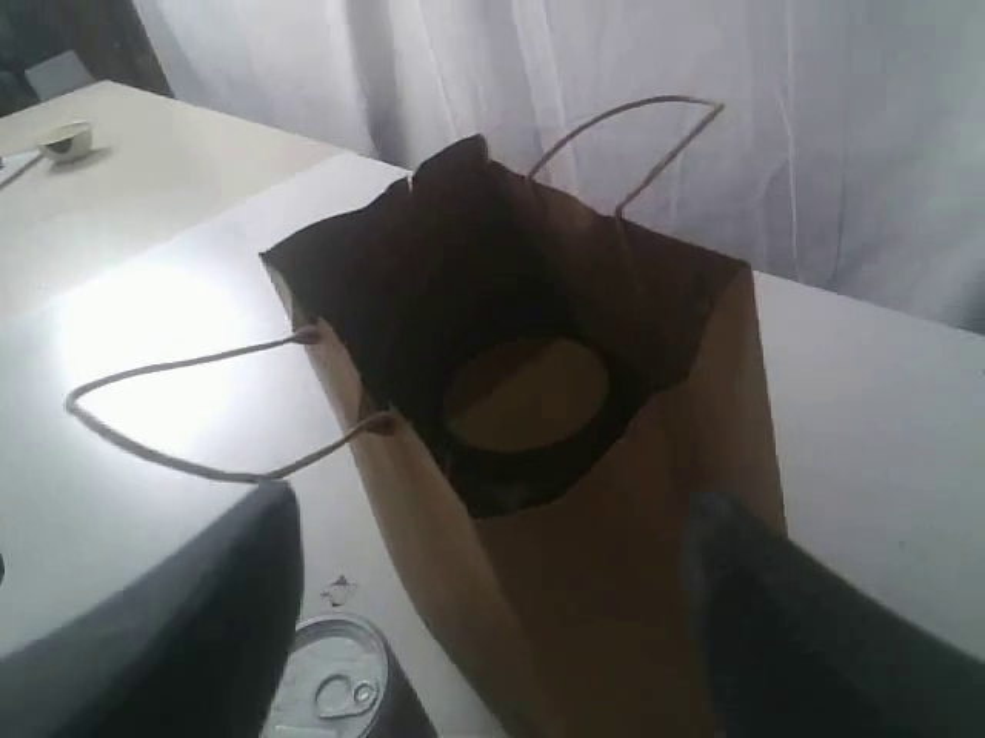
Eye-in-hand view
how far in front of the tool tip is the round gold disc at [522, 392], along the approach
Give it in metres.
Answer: 0.274 m
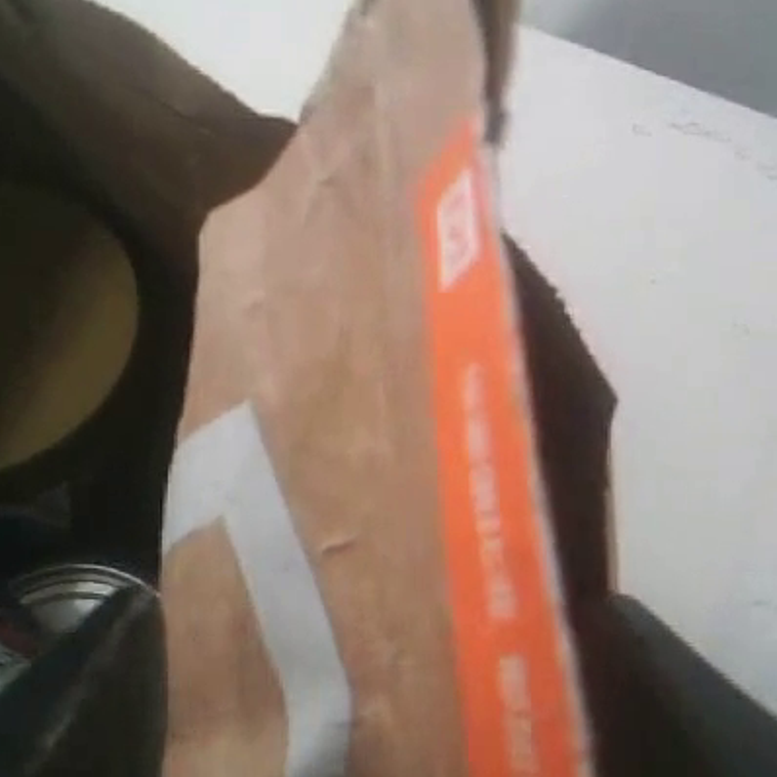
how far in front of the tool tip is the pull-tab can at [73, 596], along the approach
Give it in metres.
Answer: 0.136 m
